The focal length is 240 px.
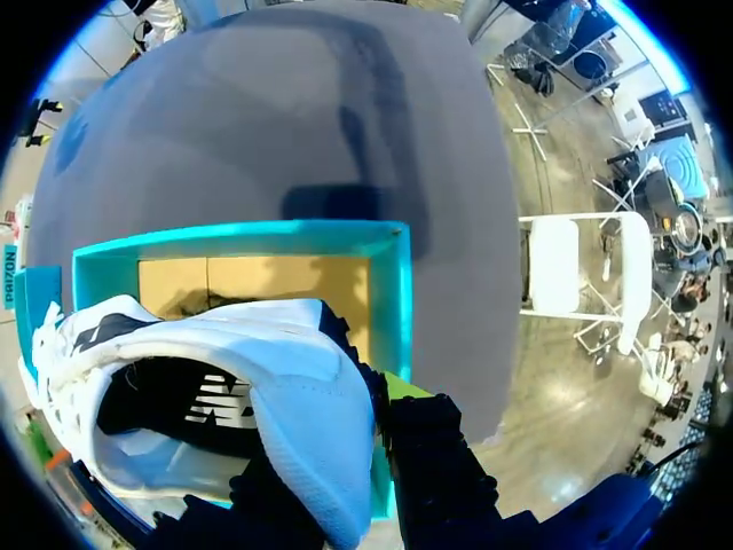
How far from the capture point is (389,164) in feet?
0.966

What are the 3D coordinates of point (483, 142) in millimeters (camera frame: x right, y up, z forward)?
(193, 223, 311)

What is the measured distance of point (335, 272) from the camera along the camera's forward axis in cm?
28.5

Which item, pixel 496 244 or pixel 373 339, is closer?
pixel 373 339

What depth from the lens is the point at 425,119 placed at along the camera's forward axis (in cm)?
29.9

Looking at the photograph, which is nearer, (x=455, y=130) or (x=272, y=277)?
(x=272, y=277)

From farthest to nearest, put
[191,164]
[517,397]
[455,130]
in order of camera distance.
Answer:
[517,397], [455,130], [191,164]

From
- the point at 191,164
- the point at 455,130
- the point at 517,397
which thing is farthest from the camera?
the point at 517,397

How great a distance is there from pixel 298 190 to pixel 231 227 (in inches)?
6.25

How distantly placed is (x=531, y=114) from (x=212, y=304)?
7.197ft

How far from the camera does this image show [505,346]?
0.326 metres

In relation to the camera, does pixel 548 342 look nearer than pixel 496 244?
No

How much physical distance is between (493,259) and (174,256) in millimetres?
431

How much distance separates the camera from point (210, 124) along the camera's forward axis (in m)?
0.261

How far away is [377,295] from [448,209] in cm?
16.3

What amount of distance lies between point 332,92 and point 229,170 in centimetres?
19.0

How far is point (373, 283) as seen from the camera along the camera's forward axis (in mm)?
259

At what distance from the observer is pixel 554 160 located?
1.214 m

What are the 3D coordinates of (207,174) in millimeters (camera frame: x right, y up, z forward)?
(-221, 149, 266)

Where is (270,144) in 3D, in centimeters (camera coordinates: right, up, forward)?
(-12.8, 18.5, 27.5)

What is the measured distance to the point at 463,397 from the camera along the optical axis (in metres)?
0.321

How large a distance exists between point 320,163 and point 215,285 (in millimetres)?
207

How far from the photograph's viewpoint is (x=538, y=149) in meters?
1.180
